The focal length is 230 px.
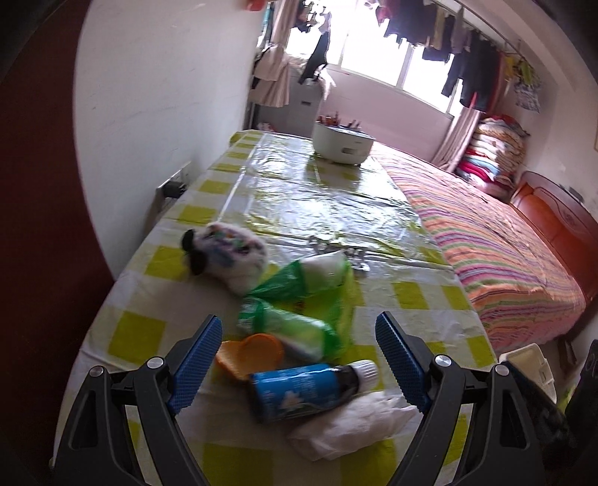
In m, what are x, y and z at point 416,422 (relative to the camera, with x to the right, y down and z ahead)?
(0.121, 0.173, 0.164)

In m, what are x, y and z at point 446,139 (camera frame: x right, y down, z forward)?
(1.885, -1.466, 2.225)

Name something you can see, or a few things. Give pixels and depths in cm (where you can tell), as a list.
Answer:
- crumpled white tissue (355, 421): 13.8 cm
- blister pack (336, 249)
- checked table (336, 209): 46.4 cm
- striped bed (505, 239)
- white pot (342, 144): 65.9 cm
- blue-labelled bottle (299, 384): 14.8 cm

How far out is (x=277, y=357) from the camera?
171mm

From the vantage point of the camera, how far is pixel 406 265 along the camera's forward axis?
367mm

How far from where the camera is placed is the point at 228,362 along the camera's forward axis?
0.538 ft

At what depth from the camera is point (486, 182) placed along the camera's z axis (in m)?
1.82

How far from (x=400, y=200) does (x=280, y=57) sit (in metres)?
1.40

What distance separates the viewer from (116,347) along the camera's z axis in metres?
0.16

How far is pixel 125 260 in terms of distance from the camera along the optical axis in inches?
18.70

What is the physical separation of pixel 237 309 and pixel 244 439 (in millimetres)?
136

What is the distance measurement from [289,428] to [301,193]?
43.5cm

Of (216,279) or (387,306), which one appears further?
(387,306)

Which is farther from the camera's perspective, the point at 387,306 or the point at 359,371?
the point at 387,306

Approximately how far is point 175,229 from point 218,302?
0.15 metres

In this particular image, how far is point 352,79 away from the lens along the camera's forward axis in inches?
78.09

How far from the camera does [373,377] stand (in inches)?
6.78

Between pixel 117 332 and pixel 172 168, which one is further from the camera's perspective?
pixel 172 168
